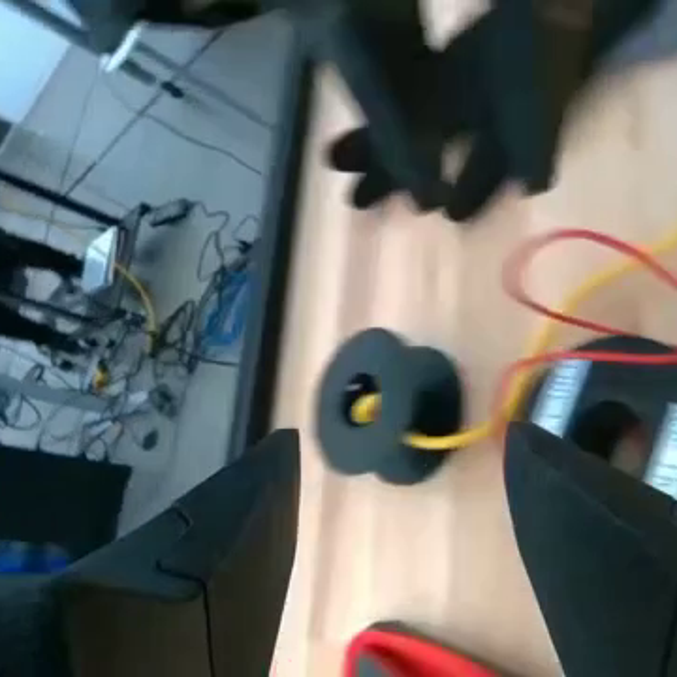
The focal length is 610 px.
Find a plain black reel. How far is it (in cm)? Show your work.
Pixel: (390, 407)
Edge pixels: (362, 473), (411, 347)
Apparent span = sqrt((411 - 362)**2 + (473 - 347)**2) = 135 px
True span ~ 5.8 cm
Depth = focal length * true span / apparent span = 610 * 5.8 / 135 = 26.2 cm
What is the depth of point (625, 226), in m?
0.240
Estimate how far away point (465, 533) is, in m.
0.254
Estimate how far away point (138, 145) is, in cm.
346.3
